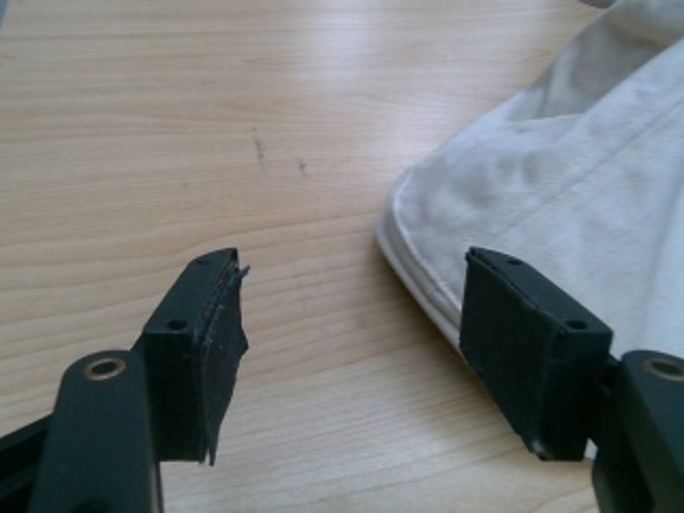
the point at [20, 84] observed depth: 26 cm
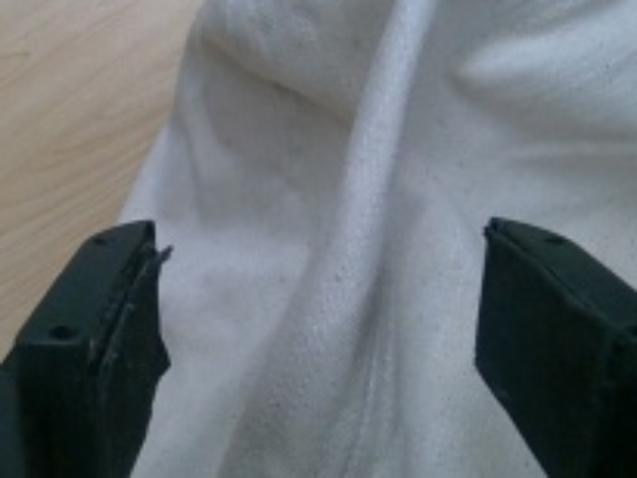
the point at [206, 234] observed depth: 20 cm
